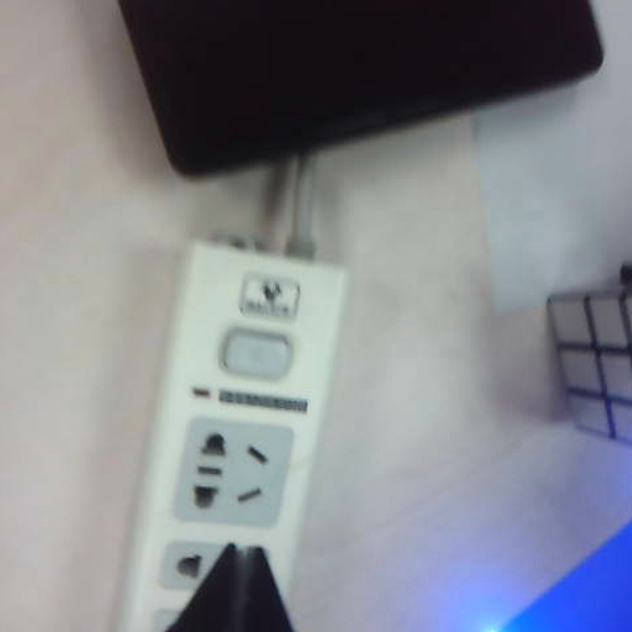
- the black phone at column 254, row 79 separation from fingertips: 0.15 m
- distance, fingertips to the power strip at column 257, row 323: 0.10 m
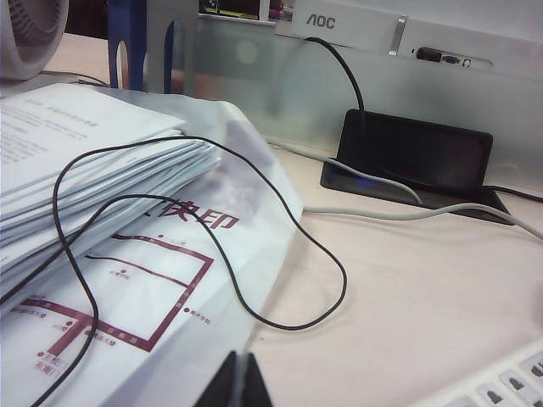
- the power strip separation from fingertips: 0.23 m
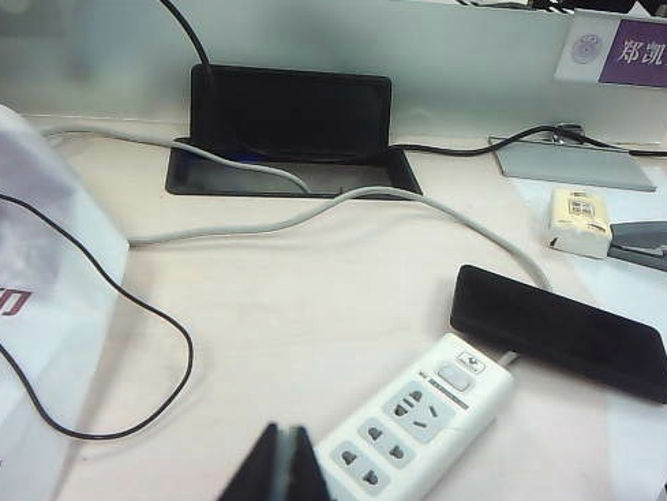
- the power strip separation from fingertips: 0.29 m
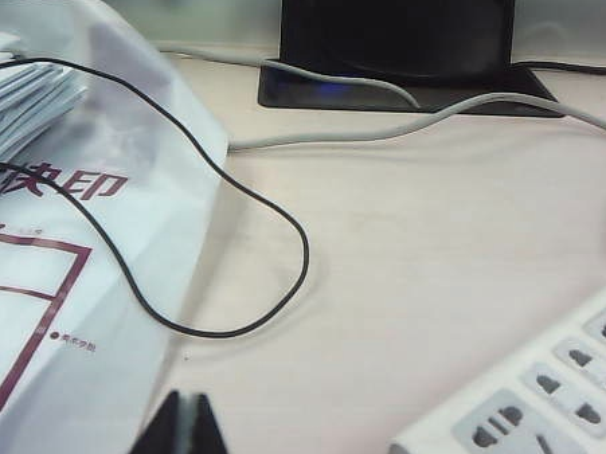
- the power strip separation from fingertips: 0.20 m
